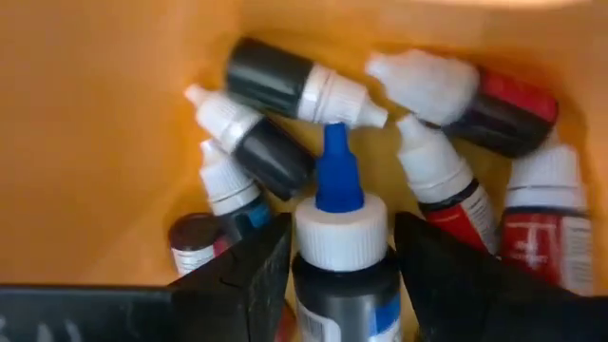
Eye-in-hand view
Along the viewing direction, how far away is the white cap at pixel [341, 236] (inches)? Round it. I'd estimate 3 inches.
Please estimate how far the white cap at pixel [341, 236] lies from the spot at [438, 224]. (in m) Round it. Roughly 0.03 metres.
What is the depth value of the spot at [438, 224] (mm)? Around 89 millimetres.
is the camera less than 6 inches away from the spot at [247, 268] yes
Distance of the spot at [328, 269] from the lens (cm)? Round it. Maybe 8 centimetres.
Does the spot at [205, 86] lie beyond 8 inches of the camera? no
